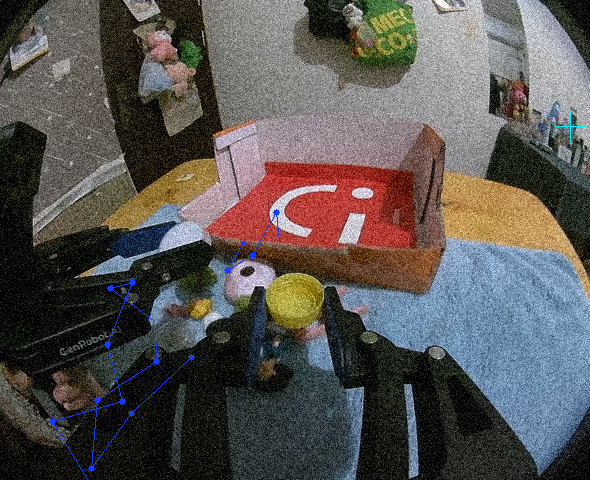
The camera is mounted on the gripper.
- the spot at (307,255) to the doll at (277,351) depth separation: 34 mm.
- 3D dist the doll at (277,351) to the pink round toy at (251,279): 68 mm.
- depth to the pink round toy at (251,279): 192 mm.
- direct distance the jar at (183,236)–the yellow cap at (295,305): 92 mm.
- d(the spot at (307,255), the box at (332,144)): 229 mm.
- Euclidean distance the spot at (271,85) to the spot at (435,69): 976 mm.
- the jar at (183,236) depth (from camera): 148 mm.
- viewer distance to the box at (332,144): 336 mm.
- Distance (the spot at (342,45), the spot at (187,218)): 1253 mm.
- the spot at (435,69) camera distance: 772 mm.
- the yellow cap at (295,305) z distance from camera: 117 mm.
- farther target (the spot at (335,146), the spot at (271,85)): The spot at (271,85).
